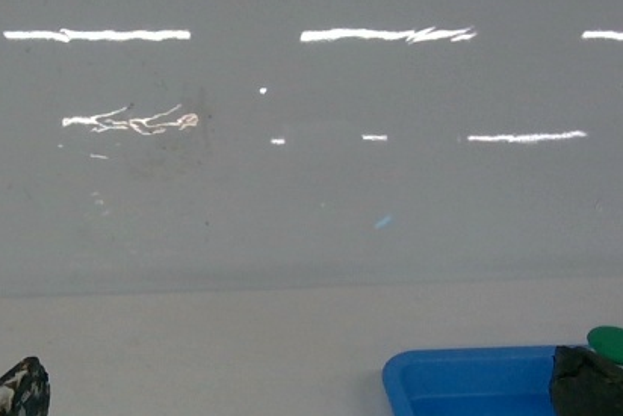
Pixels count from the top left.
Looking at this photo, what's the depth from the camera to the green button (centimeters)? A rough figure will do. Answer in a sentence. That's 41cm.
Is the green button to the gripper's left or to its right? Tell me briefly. From what I can see, right.
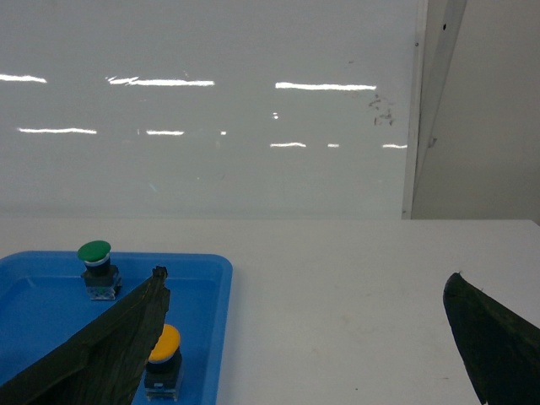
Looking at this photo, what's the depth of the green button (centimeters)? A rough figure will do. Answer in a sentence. That's 41cm.
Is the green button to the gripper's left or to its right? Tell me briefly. From what I can see, left.
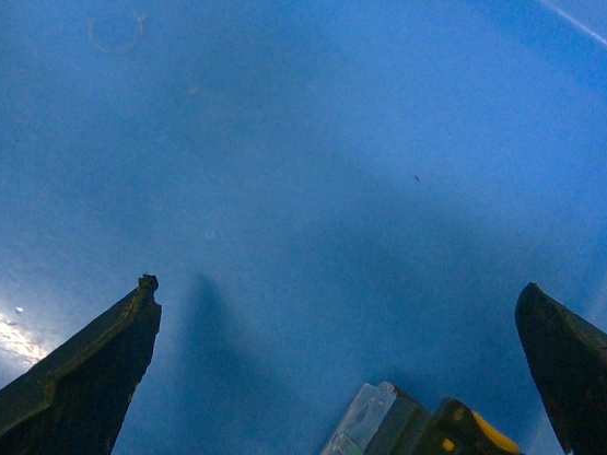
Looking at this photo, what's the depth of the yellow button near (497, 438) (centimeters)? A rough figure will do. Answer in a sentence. That's 10cm.
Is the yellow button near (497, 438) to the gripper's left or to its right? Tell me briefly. From what I can see, right.
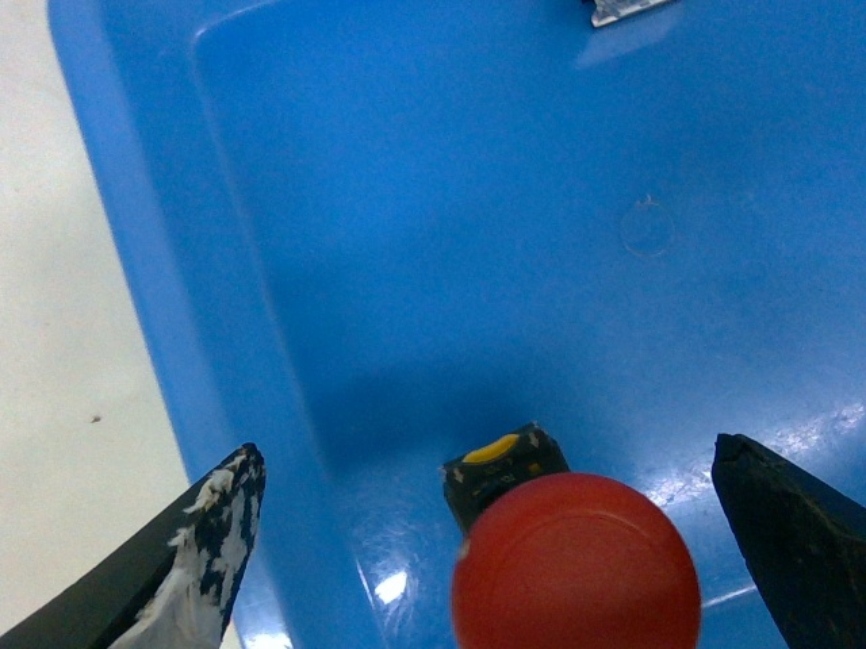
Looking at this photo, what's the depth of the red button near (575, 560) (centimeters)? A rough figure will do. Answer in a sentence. That's 8cm.
